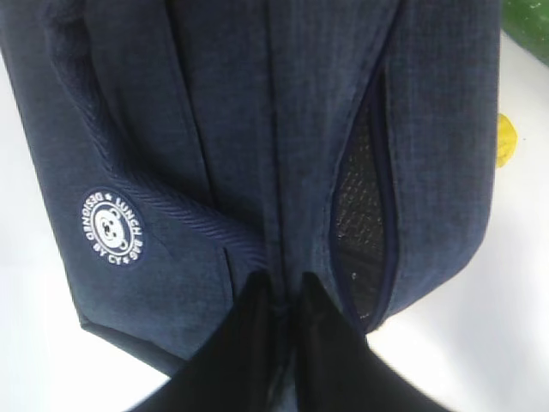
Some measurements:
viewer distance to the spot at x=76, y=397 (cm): 33
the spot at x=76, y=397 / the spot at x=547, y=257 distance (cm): 39
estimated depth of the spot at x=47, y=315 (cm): 32
